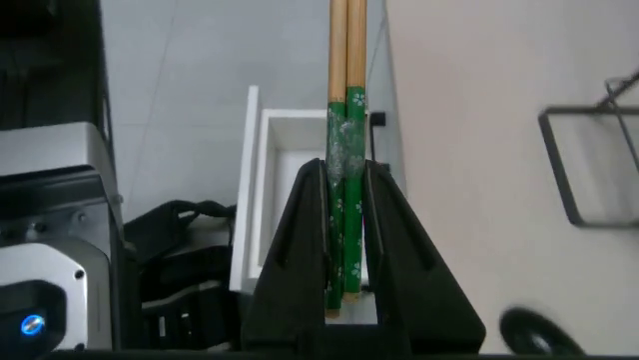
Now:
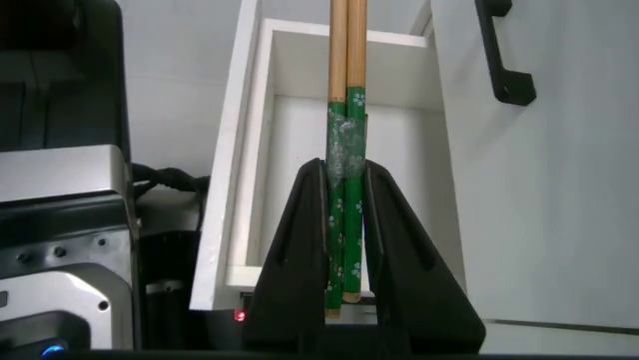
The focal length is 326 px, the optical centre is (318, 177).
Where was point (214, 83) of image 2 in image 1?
[234, 124]
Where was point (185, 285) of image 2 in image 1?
[221, 283]
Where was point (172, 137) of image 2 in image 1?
[204, 171]
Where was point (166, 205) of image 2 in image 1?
[205, 228]
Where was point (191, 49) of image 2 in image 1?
[214, 97]
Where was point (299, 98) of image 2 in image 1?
[292, 151]
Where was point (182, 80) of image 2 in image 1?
[209, 124]
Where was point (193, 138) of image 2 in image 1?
[220, 170]
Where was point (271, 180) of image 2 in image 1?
[275, 210]
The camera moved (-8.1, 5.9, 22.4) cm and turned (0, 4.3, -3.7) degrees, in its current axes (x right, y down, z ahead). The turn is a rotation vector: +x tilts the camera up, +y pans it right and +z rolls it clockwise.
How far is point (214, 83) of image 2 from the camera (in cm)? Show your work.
Match in image 1: (234, 124)
Lens distortion: small
Without the rotation = (234, 124) rotated by (0, -4.3, 3.7) degrees = (211, 117)
Parallax in y = 117 - 83 = 34 px
Pixels from centre = 117 - 177 = -60 px
Depth = (focal length * move down - pixels from centre * move ahead) / parallax = (326 * 5.9 - (-60) * 22.4) / 34 = (1923.4 - (-1344)) / 34 = 3267.4 / 34 = 96.1 cm
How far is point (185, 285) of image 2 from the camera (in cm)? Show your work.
Match in image 1: (221, 283)
Lens distortion: small
Without the rotation = (221, 283) rotated by (0, -4.3, 3.7) degrees = (187, 278)
Parallax in y = 278 - 285 = -7 px, too small to triangulate
Estimated depth ≈ 59.2 cm
